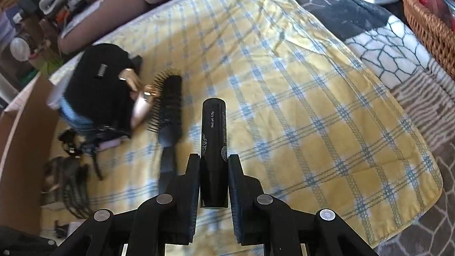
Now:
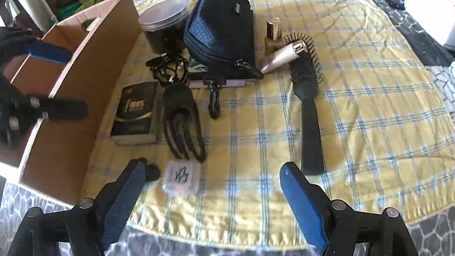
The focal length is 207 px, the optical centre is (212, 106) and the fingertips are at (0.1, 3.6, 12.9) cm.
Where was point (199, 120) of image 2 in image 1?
[87, 185]
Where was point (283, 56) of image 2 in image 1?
[140, 108]
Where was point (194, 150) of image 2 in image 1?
[85, 211]
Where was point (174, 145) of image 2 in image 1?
[72, 209]
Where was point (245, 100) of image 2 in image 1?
[122, 157]
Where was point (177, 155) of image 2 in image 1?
[77, 216]
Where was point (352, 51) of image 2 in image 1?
[234, 64]
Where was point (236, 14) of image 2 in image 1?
[99, 78]
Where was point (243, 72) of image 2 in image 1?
[112, 133]
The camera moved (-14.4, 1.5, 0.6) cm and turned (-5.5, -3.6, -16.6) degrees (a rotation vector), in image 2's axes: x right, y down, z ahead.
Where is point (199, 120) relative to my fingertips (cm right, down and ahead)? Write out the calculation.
In image 1: (87, 185)
Lens distortion: too large to triangulate
Depth ≈ 21.1 cm
Right of the camera = (x − centre x) × depth ÷ focal length = (199 − 212) × 21.1 ÷ 207 = -1.3 cm
Down from the camera = (y − centre y) × depth ÷ focal length = (120 − 106) × 21.1 ÷ 207 = 1.4 cm
Offset = (right, down, depth) − fingertips = (-1.3, 1.4, 21.1) − (0.1, 3.6, 12.9) = (-1.4, -2.2, 8.2) cm
Would the fingertips close on that exact spot? no
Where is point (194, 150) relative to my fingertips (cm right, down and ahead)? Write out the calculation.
In image 1: (85, 211)
Lens distortion: too large to triangulate
Depth ≈ 19.6 cm
Right of the camera ≈ -1.8 cm
Down from the camera ≈ 4.3 cm
Offset = (right, down, depth) − fingertips = (-1.8, 4.3, 19.6) − (0.1, 3.6, 12.9) = (-1.9, 0.7, 6.7) cm
Would the fingertips close on that exact spot? no
